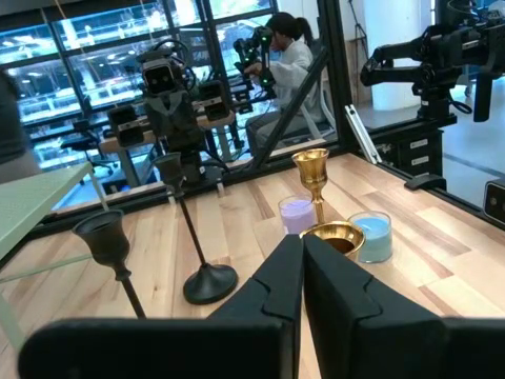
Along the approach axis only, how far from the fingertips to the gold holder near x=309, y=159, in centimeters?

Close to 18.3cm.

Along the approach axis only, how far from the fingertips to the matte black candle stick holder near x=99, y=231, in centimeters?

Close to 9.5cm.

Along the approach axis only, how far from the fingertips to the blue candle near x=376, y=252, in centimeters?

Close to 24.9cm.

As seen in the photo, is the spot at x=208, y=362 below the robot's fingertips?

Yes.

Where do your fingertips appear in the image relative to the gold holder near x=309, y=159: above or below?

In the image, the fingertips are below the gold holder near x=309, y=159.

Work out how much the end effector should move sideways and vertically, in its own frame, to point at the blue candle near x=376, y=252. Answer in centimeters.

It's 10.9cm to the right and 14.2cm down.

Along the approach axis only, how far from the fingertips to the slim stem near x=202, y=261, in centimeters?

Close to 26.3cm.

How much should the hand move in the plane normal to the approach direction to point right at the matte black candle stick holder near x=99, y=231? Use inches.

Move 4.7in to the left and 1.6in down.

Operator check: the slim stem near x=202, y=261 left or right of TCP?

Left.

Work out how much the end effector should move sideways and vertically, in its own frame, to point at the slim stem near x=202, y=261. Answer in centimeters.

The gripper should go 9.5cm to the left and 16.4cm down.

